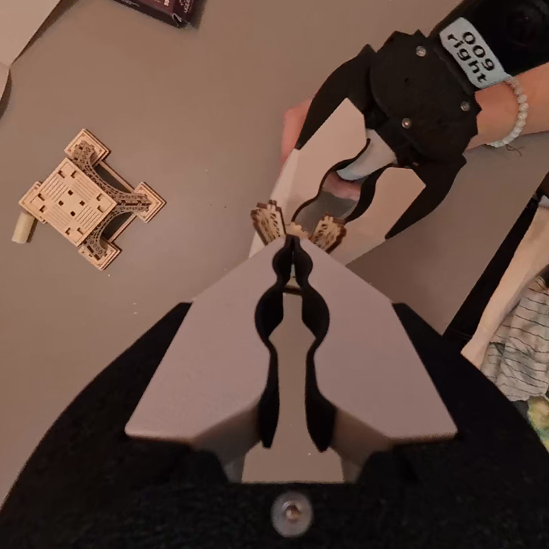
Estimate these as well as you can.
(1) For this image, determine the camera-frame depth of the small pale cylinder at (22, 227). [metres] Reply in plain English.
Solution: Approximately 0.300 metres.
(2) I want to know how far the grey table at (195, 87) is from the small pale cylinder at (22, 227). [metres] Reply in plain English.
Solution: About 0.184 metres, straight-line.
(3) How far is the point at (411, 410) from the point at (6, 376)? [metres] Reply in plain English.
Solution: 0.389 metres or so.
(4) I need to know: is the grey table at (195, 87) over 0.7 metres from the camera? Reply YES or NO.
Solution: NO.
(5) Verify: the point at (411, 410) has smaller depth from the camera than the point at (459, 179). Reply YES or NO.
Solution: YES.
